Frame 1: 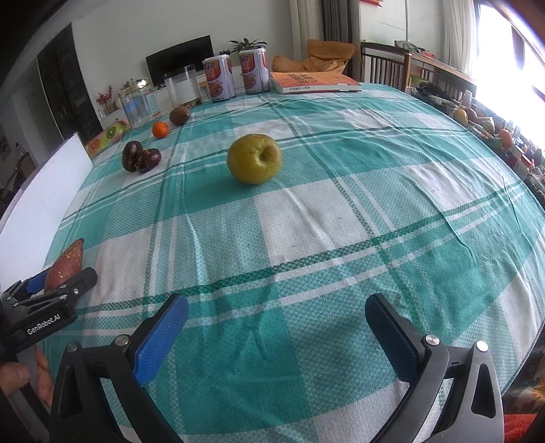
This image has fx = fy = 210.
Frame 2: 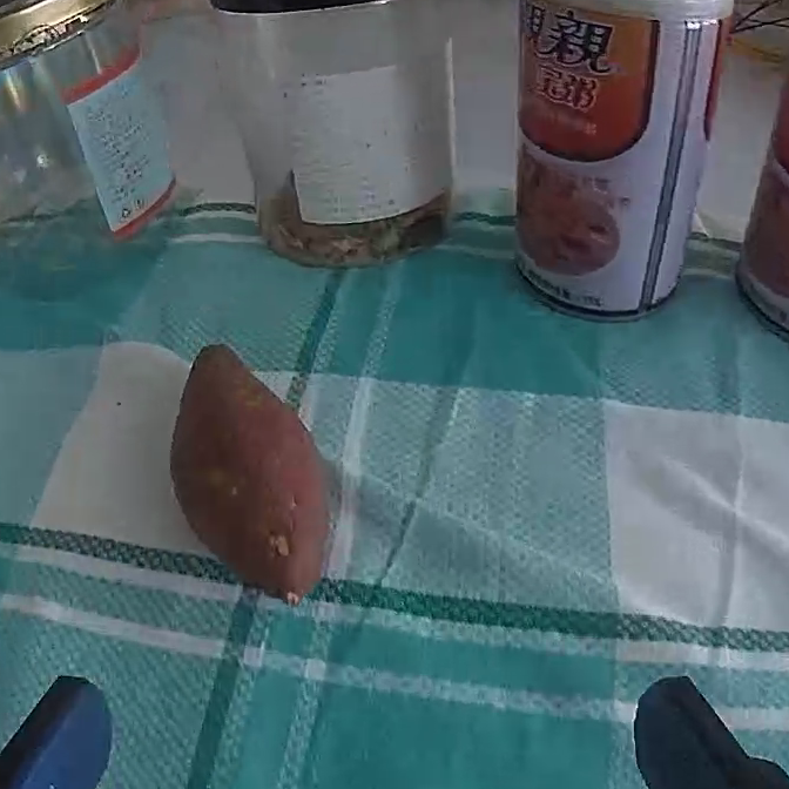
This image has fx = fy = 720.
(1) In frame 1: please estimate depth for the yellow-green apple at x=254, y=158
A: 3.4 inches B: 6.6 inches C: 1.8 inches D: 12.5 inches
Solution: B
